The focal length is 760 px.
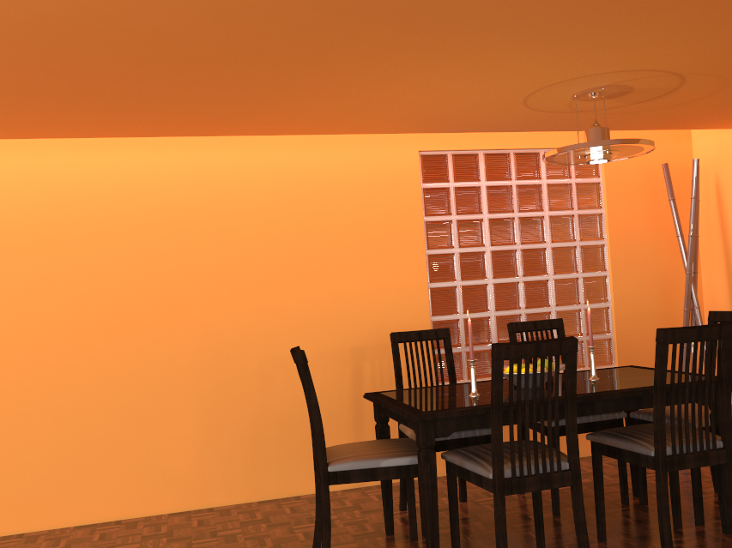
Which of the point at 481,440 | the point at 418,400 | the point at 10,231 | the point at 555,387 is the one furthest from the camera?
the point at 10,231

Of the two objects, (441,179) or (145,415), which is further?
(441,179)

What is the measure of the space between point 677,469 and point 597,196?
2114 mm

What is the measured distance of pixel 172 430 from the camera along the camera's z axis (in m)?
3.66

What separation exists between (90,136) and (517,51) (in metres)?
1.81

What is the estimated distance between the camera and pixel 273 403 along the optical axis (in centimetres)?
377

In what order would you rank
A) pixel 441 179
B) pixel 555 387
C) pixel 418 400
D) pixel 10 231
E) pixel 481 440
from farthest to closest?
pixel 441 179 > pixel 10 231 > pixel 481 440 > pixel 418 400 > pixel 555 387

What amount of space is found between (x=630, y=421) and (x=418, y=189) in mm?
1571

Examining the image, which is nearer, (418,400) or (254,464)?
(418,400)

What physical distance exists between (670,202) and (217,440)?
268cm

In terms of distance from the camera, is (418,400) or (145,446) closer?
(418,400)

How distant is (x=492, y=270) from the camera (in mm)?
4089

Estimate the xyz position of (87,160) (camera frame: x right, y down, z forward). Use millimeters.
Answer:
(-1307, -532, 3626)

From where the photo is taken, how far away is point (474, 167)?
410 cm

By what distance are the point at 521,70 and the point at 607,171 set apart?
1823mm

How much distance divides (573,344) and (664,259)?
228 cm

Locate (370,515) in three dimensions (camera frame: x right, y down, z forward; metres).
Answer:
(0.02, 1.07, 3.34)

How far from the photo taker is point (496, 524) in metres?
2.32

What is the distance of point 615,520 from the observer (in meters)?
3.02

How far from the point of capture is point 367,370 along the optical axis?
12.8ft

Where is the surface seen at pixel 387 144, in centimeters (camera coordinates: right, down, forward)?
(11, -67, 397)

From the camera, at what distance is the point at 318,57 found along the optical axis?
2.37 m

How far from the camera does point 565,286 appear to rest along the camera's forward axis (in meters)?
4.19
